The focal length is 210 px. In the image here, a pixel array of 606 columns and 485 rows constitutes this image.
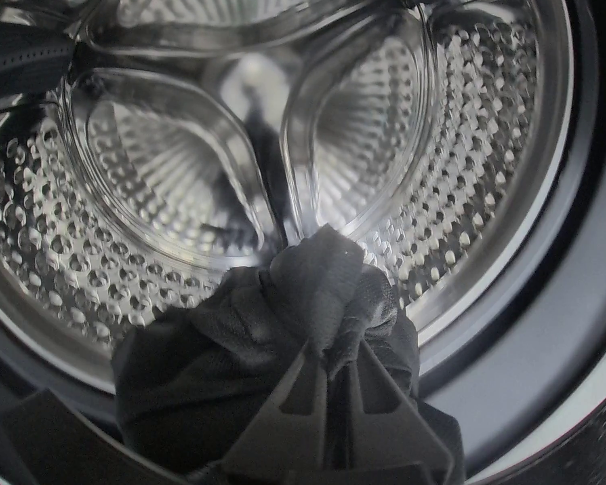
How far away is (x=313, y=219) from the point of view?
305mm

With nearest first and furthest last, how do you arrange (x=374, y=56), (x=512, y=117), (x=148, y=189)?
(x=512, y=117), (x=374, y=56), (x=148, y=189)

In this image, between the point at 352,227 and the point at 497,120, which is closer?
the point at 497,120

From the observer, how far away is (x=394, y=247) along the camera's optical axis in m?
0.272

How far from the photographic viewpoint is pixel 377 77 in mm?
219

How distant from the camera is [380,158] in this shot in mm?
296

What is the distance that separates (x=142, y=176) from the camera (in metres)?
0.226

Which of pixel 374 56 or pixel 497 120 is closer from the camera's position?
pixel 497 120

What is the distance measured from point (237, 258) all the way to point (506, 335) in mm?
310

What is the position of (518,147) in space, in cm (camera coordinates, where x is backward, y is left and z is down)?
(-12.5, -20.8, -8.9)

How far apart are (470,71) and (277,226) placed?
0.322m

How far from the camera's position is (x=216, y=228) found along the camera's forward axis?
0.947 ft

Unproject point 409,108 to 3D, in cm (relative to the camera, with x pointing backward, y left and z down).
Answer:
(-24.8, -15.5, -19.9)

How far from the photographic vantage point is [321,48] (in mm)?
168

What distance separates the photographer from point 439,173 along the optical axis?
9.04 inches

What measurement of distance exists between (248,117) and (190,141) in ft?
0.255

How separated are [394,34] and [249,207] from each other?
300 mm
